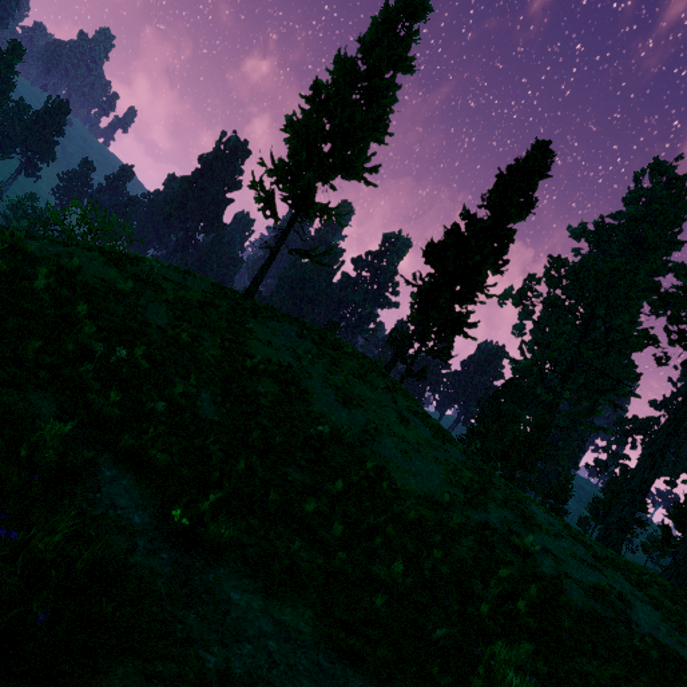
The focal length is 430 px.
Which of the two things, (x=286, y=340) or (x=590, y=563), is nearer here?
(x=590, y=563)

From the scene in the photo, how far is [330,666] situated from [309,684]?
418 mm

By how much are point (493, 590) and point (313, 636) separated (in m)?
5.90

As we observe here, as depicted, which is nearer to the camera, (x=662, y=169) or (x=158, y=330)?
(x=158, y=330)

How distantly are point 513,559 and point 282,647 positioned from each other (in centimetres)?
973

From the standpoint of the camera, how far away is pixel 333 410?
1468 cm

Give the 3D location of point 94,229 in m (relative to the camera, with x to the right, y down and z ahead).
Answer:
(-30.26, -13.66, 51.65)

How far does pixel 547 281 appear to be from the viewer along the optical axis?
63.6 m

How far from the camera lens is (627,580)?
43.3 feet

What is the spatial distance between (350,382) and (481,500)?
6.36 metres

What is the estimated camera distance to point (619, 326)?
62663mm

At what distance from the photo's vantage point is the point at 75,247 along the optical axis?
1408 cm

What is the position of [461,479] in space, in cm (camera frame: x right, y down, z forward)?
(413, 482, 1492)

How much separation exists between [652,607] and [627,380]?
66.6 metres

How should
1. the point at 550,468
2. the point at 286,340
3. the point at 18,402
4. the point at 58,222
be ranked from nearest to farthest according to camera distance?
the point at 18,402, the point at 286,340, the point at 58,222, the point at 550,468

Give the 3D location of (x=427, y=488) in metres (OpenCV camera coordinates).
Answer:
(2.54, 4.48, 12.94)

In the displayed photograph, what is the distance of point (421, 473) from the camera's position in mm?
13779

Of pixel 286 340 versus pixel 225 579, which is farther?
pixel 286 340

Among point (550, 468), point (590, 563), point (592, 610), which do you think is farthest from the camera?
point (550, 468)

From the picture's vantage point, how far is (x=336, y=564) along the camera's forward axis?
18.8 feet

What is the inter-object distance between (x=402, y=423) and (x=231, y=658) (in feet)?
46.9

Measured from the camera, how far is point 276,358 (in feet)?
50.1

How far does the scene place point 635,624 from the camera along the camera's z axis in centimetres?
1021
